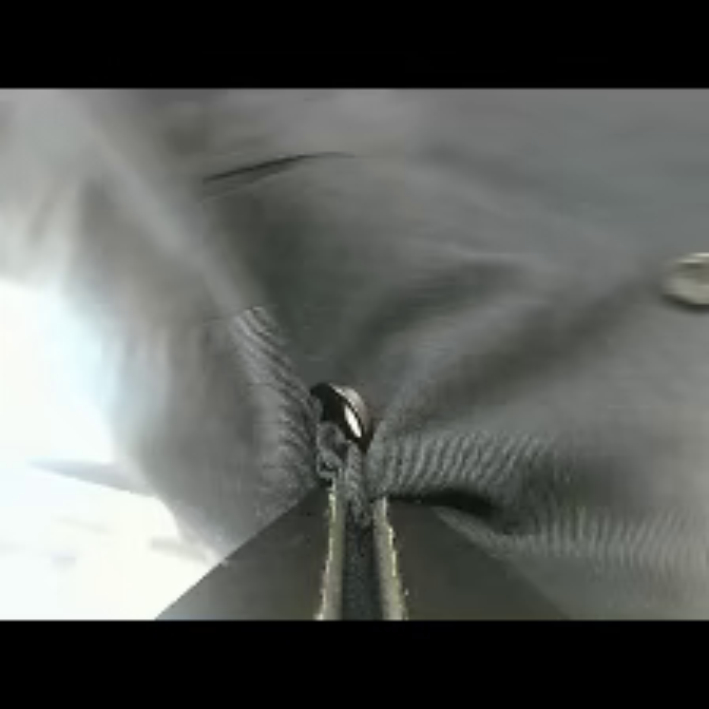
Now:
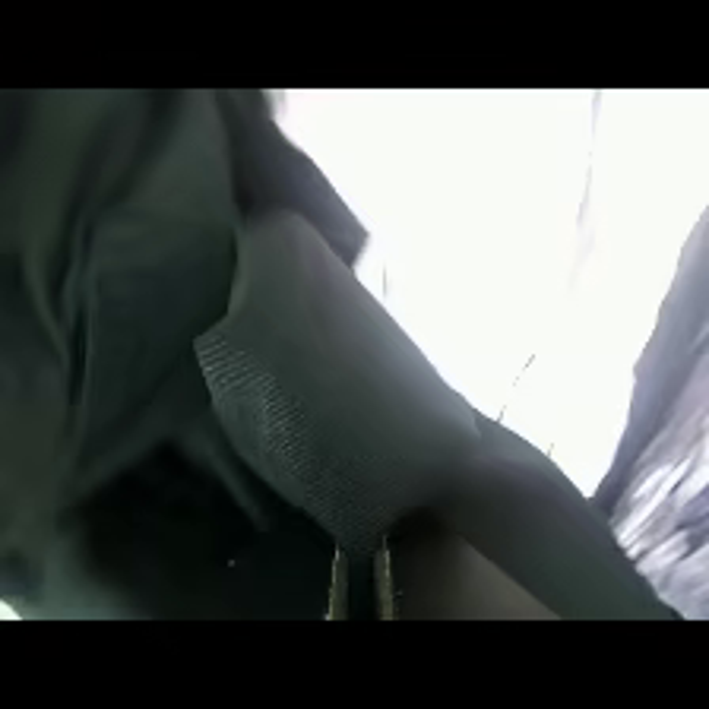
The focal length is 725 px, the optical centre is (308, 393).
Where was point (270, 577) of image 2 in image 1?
on the gripper
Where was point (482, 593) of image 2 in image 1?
on the gripper
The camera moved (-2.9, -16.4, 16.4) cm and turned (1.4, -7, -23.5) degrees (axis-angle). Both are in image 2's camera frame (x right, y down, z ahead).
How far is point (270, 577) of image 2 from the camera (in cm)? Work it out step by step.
Match in image 1: it moves with the camera, so can't triangulate
Estimated depth ≈ 10.8 cm
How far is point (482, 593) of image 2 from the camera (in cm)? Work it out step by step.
Match in image 1: it moves with the camera, so can't triangulate
Estimated depth ≈ 10.5 cm
